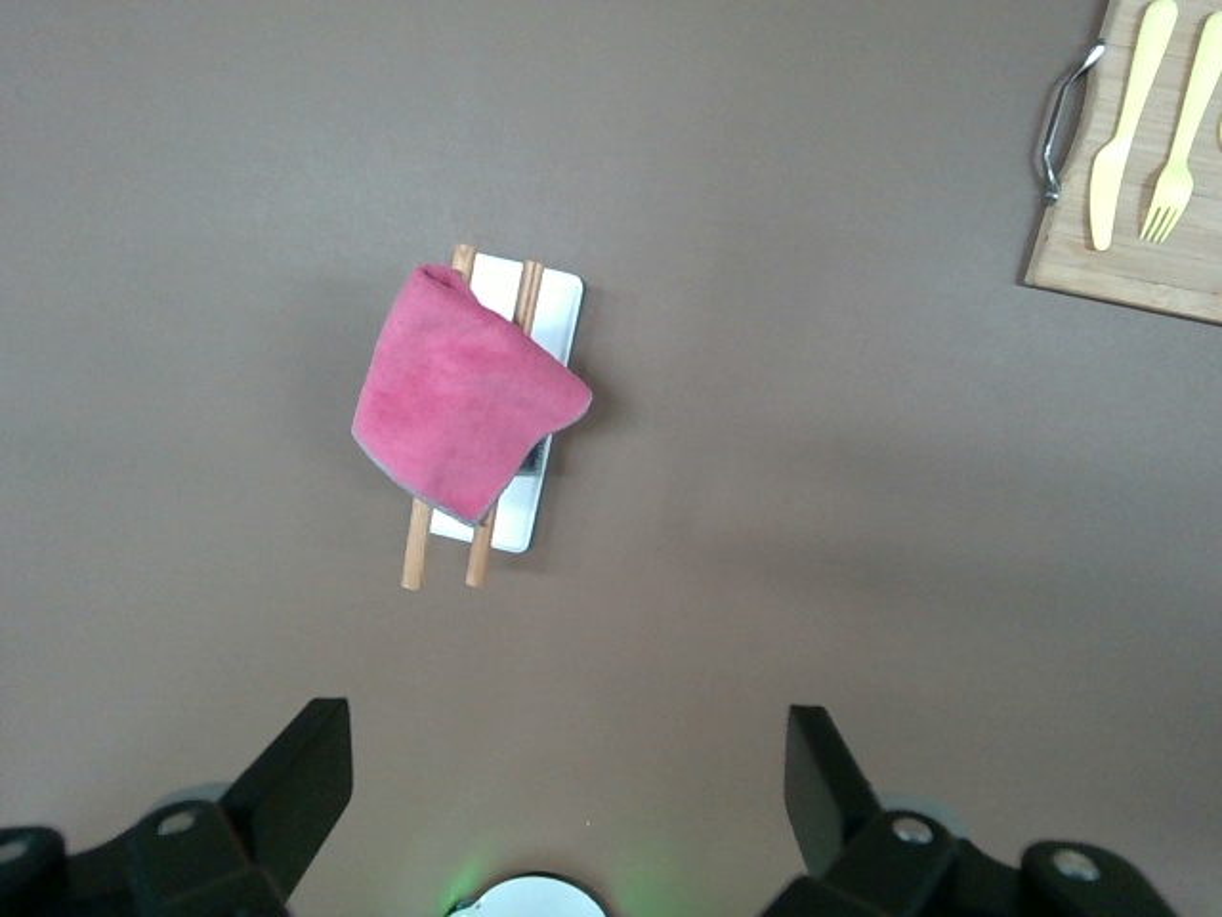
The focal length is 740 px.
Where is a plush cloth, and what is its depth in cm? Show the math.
Location: (464, 392)
Edges: (386, 471), (513, 325)
Size in pixels = sqrt((513 - 386)^2 + (471 - 325)^2) = 194 px
Real size ≈ 12.7 cm
Distance from the camera = focal length * real size / size in pixels = 740 * 12.7 / 194 = 48.4 cm
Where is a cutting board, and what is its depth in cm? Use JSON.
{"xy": [1173, 277], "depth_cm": 56.1}
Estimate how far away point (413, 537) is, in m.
0.516
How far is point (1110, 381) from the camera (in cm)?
59.2
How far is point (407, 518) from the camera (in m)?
0.648
